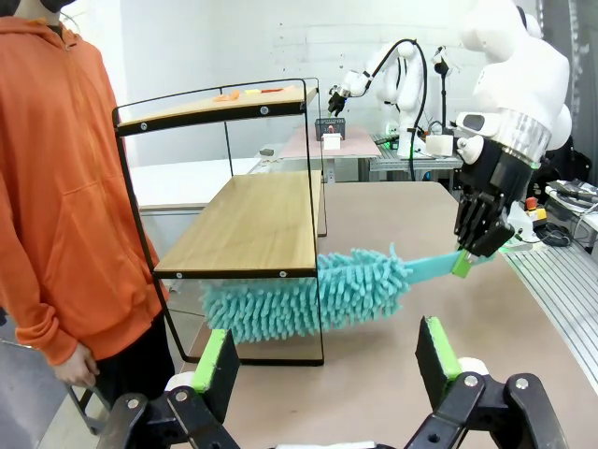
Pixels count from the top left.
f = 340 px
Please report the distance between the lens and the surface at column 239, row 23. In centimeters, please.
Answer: Somewhere near 315.0 cm.
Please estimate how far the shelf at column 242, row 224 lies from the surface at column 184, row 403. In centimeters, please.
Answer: My estimate is 41.2 cm.
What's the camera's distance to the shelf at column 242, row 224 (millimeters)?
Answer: It's about 494 mm away.
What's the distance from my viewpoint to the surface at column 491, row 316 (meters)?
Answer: It's about 0.490 m away.
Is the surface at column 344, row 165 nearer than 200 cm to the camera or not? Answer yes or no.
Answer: no
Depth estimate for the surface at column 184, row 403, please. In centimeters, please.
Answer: The camera is 9.0 cm from the surface at column 184, row 403.
